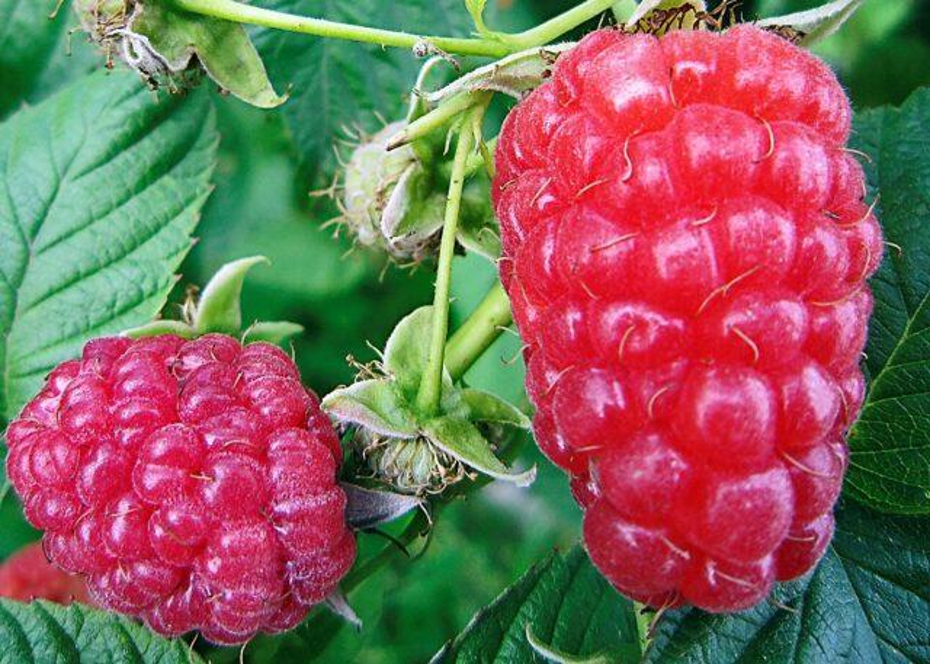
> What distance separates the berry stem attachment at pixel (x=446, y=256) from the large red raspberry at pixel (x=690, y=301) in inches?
The distance is about 0.9 inches.
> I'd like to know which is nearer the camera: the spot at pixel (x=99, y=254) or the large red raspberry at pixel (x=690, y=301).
The large red raspberry at pixel (x=690, y=301) is nearer the lens.
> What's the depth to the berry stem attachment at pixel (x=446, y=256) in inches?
About 4.5 inches.
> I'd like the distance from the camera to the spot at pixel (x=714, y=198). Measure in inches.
It's about 3.9 inches away.
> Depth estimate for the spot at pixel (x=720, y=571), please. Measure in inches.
I'd estimate 3.8 inches.
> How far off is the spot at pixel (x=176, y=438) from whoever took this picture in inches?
I'd estimate 4.4 inches.
